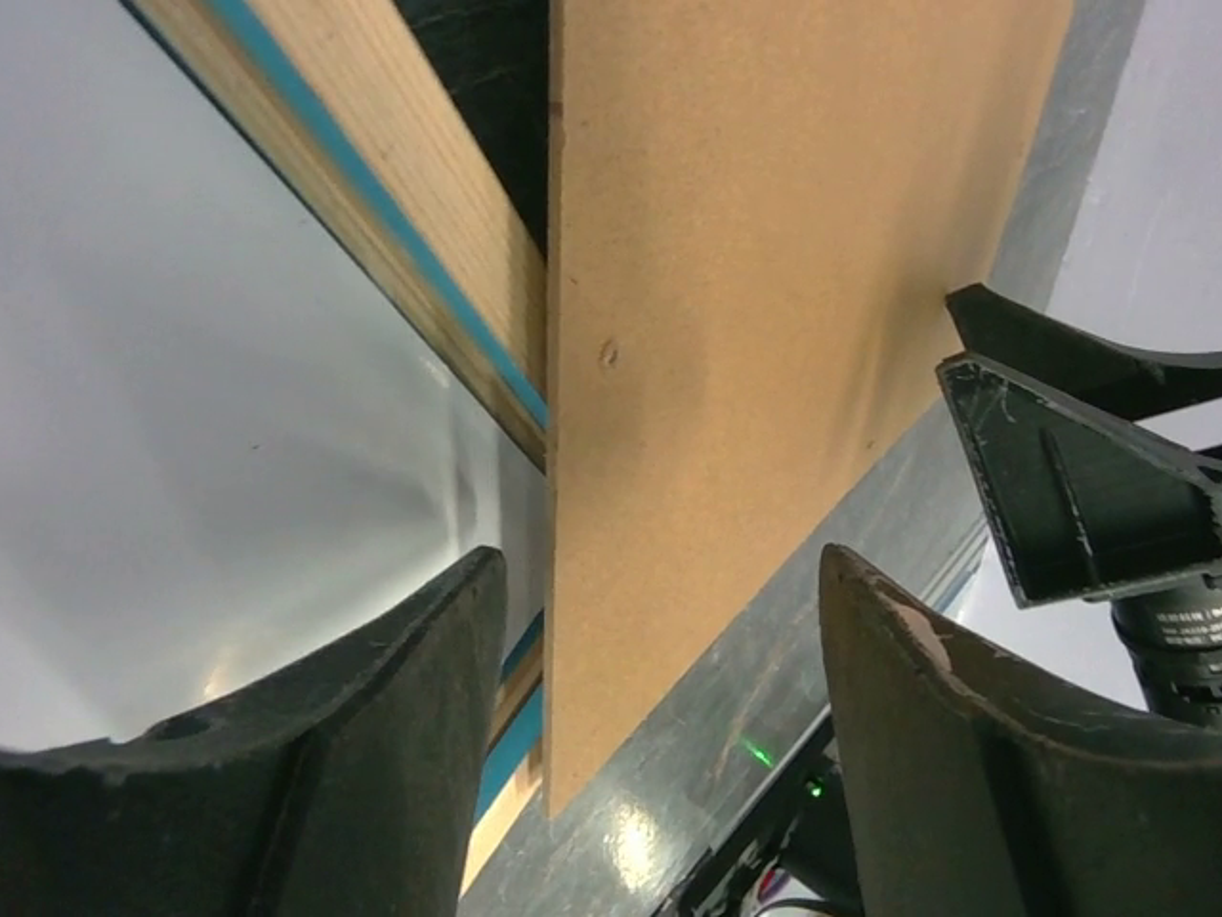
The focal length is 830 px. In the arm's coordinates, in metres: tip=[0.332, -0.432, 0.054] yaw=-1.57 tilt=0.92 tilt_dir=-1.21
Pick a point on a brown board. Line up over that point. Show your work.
Brown board: at (789, 134)
Spot straight below the gripper: (550, 506)
Gap right in the image ≈ 0.080 m
Gap up in the image ≈ 0.056 m
Image right, in the arm's axes = (cos(yaw), sin(yaw)) = (cos(-1.57), sin(-1.57)) = (0.001, -1.000)
Image up, in the arm's axes = (-sin(yaw), cos(yaw)) = (1.000, 0.001)
Move = gap right · image right + gap up · image up = 0.080 · (0.001, -1.000) + 0.056 · (1.000, 0.001) = (0.056, -0.080) m
Goal = tip + move = (0.332, -0.432) + (0.056, -0.080) = (0.388, -0.512) m
Length of the move = √(0.056² + (-0.080)²) = 0.098 m
Already lined up (within 0.02 m)? 0.098 ≥ 0.02, so no
